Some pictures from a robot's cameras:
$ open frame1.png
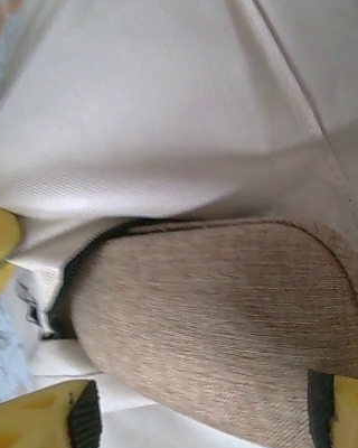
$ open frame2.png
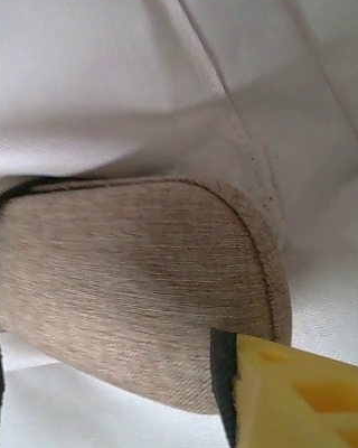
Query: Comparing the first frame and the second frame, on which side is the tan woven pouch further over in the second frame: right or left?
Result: left
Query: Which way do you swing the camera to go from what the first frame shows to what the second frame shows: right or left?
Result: right
